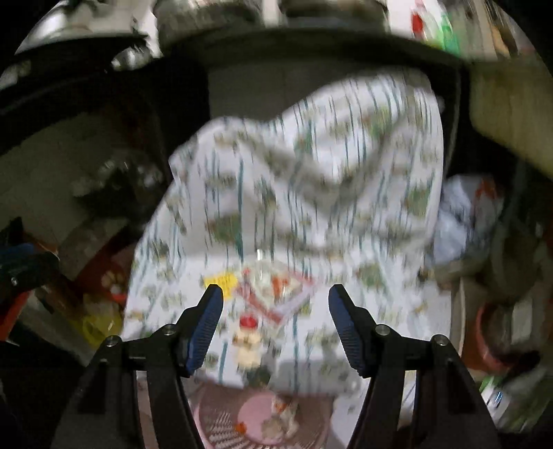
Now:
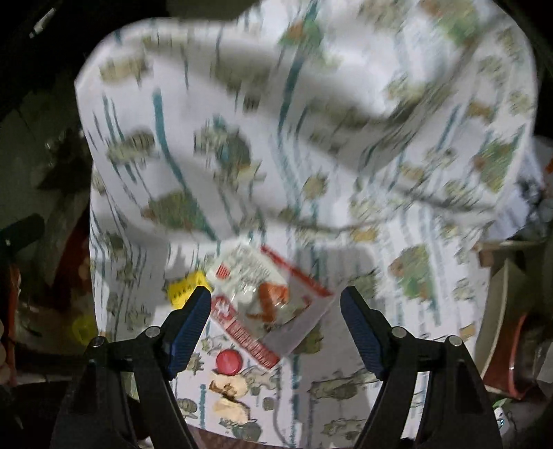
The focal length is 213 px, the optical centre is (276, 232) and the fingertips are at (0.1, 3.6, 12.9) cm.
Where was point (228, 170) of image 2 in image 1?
[265, 205]
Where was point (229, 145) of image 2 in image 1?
[267, 192]
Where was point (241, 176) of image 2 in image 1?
[271, 208]
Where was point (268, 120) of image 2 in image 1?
[284, 185]
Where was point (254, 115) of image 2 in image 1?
[278, 180]
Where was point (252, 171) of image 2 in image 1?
[275, 208]
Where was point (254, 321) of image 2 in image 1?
[267, 298]
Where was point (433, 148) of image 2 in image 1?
[374, 201]
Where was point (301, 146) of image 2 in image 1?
[298, 201]
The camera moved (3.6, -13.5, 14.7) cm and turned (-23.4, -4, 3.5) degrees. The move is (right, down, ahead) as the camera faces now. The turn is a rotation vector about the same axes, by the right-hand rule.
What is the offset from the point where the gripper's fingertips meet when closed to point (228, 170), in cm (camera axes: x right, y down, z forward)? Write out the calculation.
Same point in image 1: (265, 205)
Lens distortion: small
Corrected for the turn = (265, 205) rotated by (23.4, 4, -3.5) degrees = (275, 106)
Disparity in y = 106 - 170 = -64 px
Pixels from centre = 106 - 232 = -126 px
Depth = (focal length * move down - pixels from centre * move ahead) / disparity = (213 * (-13.5) - (-126) * 14.7) / (-64) = (-2875.5 - (-1852.2)) / (-64) = -1023.3 / (-64) = 16.0 cm
Right of the camera ≈ -3.8 cm
Down from the camera ≈ -5.0 cm
Offset = (right, down, depth) - fingertips = (-3.8, -5.0, 16.0) - (0.1, 3.6, 12.9) = (-3.9, -8.6, 3.1) cm
If I closed now, would that point be between the fingertips? no
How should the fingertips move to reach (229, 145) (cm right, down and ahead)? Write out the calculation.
Same point in image 1: (267, 192)
Lens distortion: too large to triangulate
Depth ≈ 15.2 cm
Right of the camera ≈ -3.6 cm
Down from the camera ≈ -6.7 cm
Offset = (right, down, depth) - fingertips = (-3.6, -6.7, 15.2) - (0.1, 3.6, 12.9) = (-3.7, -10.3, 2.3) cm
If I closed now, would that point be between the fingertips? no
